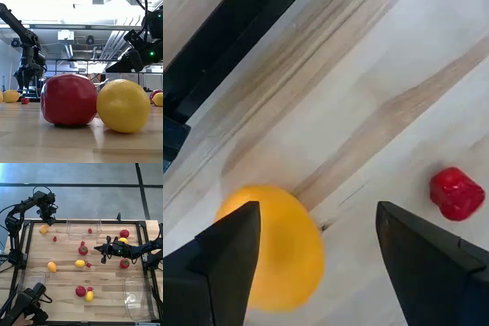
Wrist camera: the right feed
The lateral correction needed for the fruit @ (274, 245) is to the left.
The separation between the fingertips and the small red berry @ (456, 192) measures 10cm.
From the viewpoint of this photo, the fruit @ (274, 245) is 14cm away.
